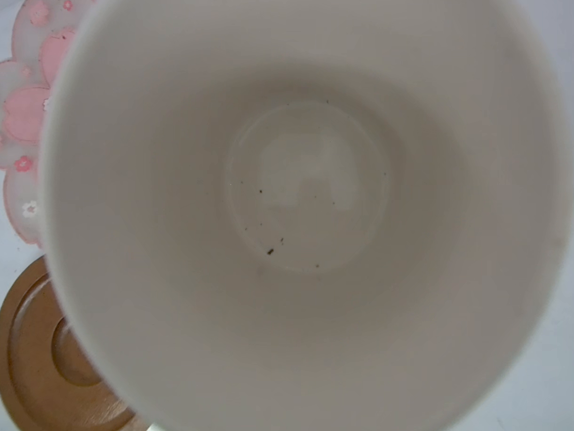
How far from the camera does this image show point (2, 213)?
0.200 meters

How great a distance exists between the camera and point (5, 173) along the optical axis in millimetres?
198

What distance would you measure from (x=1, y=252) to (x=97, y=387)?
0.100 metres

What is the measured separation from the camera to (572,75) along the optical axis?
0.535 feet

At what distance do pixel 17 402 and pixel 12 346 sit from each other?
0.029 meters

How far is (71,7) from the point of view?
19.0cm

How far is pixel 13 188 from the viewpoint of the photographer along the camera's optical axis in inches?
7.80

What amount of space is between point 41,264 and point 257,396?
0.578 ft

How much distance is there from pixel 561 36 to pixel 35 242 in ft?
1.062

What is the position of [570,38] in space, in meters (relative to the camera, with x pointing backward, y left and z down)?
(-0.163, -0.155, -0.090)

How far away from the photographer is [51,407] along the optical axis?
19.2cm

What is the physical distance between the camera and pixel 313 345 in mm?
95

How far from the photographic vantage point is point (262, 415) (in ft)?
0.231

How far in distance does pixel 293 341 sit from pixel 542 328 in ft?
0.495

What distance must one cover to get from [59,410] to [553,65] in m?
0.328

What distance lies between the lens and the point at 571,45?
0.533ft

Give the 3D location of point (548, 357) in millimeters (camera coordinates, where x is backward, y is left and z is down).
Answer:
(-170, -135, 67)

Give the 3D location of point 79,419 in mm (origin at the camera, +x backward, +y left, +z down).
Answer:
(-190, 116, 105)
